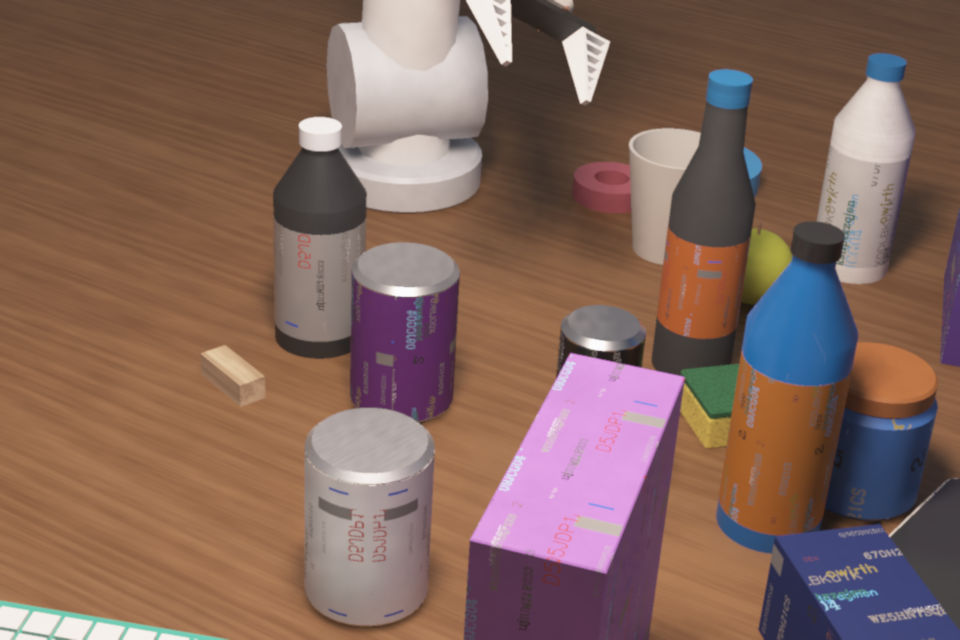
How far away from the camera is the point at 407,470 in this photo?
2.898 feet

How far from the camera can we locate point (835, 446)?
3.250 feet

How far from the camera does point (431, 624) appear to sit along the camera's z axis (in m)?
0.94

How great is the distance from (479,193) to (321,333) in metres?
0.32

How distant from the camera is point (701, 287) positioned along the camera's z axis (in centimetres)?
114.2

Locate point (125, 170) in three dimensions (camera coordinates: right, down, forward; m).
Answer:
(-0.323, -0.136, 1.452)

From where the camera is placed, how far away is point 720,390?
1.12 m

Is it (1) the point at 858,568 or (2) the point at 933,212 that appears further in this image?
(2) the point at 933,212

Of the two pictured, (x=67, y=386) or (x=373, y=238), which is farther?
(x=373, y=238)

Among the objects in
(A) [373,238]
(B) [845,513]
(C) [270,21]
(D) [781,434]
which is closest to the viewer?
(D) [781,434]

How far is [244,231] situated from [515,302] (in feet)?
0.82

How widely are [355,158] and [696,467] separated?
0.48 meters

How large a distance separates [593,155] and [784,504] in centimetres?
61.5

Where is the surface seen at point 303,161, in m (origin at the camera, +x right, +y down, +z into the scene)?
(-0.125, -0.113, 1.130)

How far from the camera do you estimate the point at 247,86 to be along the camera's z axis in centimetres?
164.2

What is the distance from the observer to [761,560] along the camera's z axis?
1.00 metres

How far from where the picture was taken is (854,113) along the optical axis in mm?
1282
